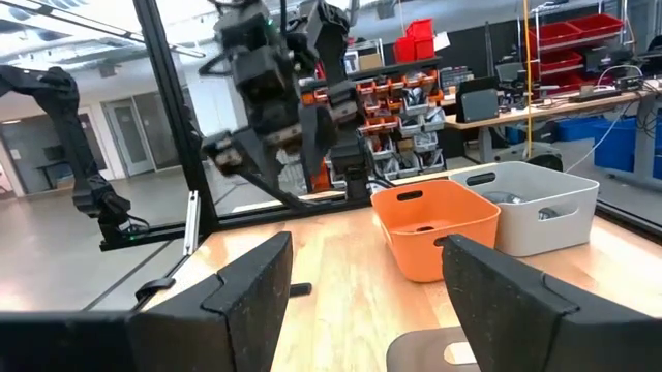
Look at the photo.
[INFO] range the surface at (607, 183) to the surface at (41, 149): 6.3 meters
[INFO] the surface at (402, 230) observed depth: 0.6 meters
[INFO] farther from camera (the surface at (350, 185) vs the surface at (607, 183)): The surface at (607, 183)
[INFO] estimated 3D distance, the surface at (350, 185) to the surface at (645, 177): 2.8 meters
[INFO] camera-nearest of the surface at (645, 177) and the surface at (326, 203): The surface at (326, 203)
